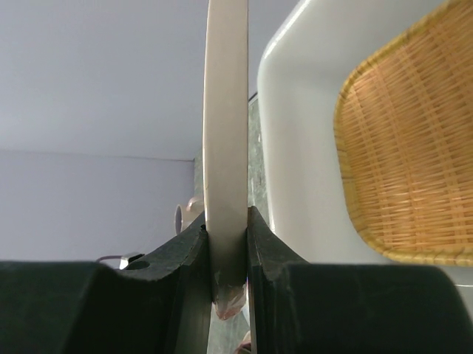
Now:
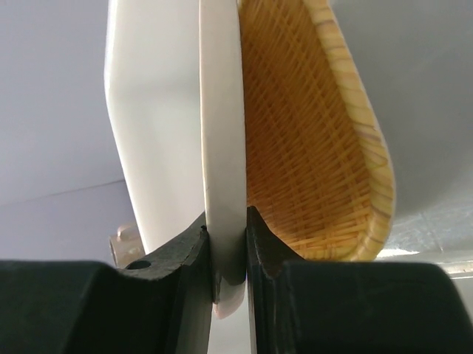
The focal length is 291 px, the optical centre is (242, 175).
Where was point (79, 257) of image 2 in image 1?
[137, 219]
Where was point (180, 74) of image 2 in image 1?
[333, 61]
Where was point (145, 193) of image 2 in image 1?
[280, 157]
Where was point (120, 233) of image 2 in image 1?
[191, 204]
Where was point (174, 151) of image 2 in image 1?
[310, 128]
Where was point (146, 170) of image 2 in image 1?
[284, 138]
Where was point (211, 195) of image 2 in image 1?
moved
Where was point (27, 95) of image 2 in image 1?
[164, 58]
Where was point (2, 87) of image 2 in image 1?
[152, 46]
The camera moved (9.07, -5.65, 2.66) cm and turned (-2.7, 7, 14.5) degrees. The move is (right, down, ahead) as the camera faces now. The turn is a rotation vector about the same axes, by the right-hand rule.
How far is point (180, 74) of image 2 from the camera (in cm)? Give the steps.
Match in image 1: (333, 61)
Lens distortion: small
Corrected for the turn = (333, 61) rotated by (2.7, -7, -14.5) degrees = (264, 33)
Parallax in x = 264 - 180 = 84 px
Pixels from centre = 264 - 242 = 22 px
Depth = (focal length * move right - pixels from centre * move ahead) / parallax = (291 * 9.07 - 22 * 2.66) / 84 = (2639.37 - 58.52) / 84 = 2580.85 / 84 = 30.7 cm
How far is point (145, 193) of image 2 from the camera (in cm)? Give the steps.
Match in image 1: (280, 157)
Lens distortion: small
Corrected for the turn = (280, 157) rotated by (2.7, -7, -14.5) degrees = (237, 139)
Parallax in x = 237 - 145 = 92 px
Pixels from centre = 237 - 242 = -5 px
Depth = (focal length * move right - pixels from centre * move ahead) / parallax = (291 * 9.07 - (-5) * 2.66) / 92 = (2639.37 - (-13.3)) / 92 = 2652.67 / 92 = 28.8 cm
